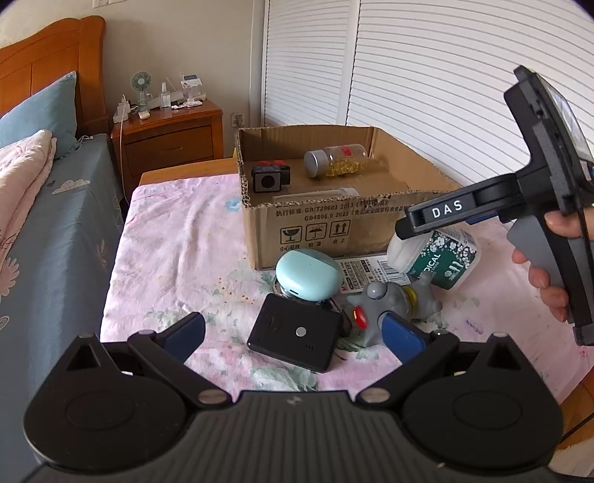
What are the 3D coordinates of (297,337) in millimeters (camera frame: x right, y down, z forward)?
(2, 69, 210)

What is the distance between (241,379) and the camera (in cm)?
19.4

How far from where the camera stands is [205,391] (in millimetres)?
62

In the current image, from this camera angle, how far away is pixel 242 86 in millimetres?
1351

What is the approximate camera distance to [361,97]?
2.456 ft

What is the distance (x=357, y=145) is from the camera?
0.40 metres

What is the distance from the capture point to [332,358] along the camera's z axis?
0.20 m

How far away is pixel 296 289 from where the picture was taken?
9.07 inches

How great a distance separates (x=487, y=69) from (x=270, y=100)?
117.6 cm

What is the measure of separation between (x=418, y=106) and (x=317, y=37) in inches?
21.54

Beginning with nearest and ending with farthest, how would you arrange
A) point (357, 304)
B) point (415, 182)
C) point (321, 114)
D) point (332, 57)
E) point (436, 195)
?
1. point (357, 304)
2. point (436, 195)
3. point (415, 182)
4. point (332, 57)
5. point (321, 114)

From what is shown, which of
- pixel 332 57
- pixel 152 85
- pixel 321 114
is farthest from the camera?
pixel 152 85

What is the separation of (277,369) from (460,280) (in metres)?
0.20

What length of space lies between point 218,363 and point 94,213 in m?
0.63

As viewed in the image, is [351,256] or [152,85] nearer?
[351,256]

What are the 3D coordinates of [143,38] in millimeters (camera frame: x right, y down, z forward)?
(-734, -1025, 894)

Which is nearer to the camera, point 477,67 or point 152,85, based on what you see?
point 477,67

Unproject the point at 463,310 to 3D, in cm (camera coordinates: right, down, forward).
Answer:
(17.7, 6.5, 24.8)

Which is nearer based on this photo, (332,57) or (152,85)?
(332,57)

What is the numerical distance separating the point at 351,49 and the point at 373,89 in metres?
0.17

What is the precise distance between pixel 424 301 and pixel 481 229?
23.9cm

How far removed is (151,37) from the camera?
0.92m

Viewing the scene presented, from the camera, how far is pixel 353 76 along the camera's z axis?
2.418 feet
